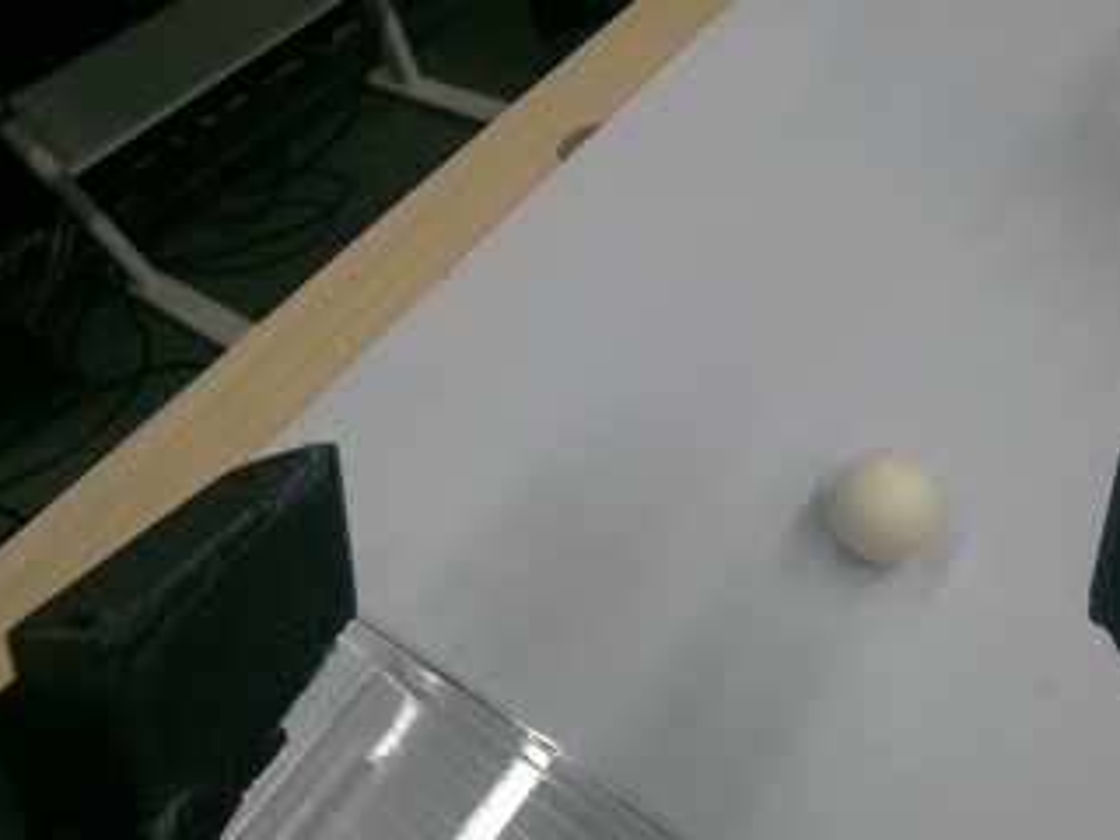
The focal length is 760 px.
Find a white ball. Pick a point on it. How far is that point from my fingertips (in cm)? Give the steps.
Where the fingertips would meet: pixel (719, 470), depth ~ 11.4 cm
White ball: pixel (887, 512), depth ~ 26.1 cm
Ahead = object depth - fingertip depth = 26.1 - 11.4 = 14.7 cm
Right of the fingertips ~ 7.0 cm
Down from the fingertips ~ 2.4 cm
Straight-line distance = sqrt(ahead**2 + right**2 + down**2) = sqrt(14.7**2 + 7.0**2 + 2.4**2) = 16.5 cm
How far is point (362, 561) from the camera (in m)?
0.319
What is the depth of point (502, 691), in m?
0.280
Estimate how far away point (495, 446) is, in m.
0.345
